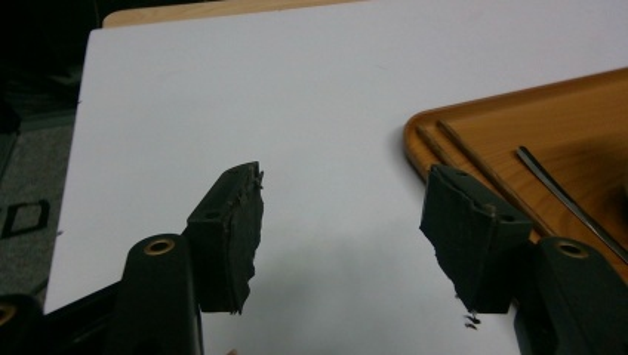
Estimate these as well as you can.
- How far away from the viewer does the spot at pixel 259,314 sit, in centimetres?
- 15.1 centimetres
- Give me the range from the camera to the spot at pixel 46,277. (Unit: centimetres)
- 77.9 centimetres
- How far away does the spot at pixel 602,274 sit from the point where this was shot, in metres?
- 0.060 metres
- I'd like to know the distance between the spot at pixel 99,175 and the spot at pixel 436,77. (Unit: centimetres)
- 28.1 centimetres
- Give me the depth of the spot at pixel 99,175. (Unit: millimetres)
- 204 millimetres
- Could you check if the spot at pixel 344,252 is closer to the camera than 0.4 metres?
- yes
